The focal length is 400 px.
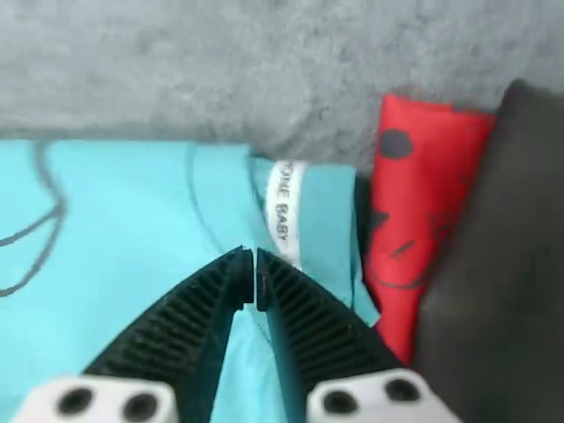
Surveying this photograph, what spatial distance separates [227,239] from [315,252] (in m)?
0.031

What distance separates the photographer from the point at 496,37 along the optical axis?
12.4 cm

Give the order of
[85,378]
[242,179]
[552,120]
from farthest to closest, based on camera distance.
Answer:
[242,179] > [552,120] > [85,378]

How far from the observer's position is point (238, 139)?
138 millimetres

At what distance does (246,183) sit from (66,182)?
0.063 metres

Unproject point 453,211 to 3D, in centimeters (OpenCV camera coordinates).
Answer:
(5.6, 0.2, 12.7)

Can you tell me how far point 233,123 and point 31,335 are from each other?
0.376 ft

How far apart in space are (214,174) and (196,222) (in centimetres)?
1.8

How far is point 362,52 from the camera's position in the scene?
12.7 centimetres

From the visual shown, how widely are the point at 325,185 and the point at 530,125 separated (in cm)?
5.8

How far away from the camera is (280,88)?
13.2 centimetres

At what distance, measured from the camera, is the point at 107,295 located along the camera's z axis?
149 mm

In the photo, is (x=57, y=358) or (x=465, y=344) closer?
(x=465, y=344)

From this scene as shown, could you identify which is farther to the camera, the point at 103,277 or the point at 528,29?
the point at 103,277

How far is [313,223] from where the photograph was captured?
0.436ft

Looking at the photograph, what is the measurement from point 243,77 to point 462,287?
3.77 inches

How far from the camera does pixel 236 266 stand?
0.398 ft

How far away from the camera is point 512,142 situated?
11.0cm

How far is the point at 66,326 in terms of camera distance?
15.4cm

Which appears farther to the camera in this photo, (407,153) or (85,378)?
(407,153)

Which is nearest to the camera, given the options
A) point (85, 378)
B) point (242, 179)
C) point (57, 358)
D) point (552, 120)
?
point (85, 378)

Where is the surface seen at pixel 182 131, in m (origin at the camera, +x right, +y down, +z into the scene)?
(-0.032, -0.026, 0.138)

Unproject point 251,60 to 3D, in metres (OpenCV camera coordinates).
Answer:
(-0.008, -0.048, 0.130)
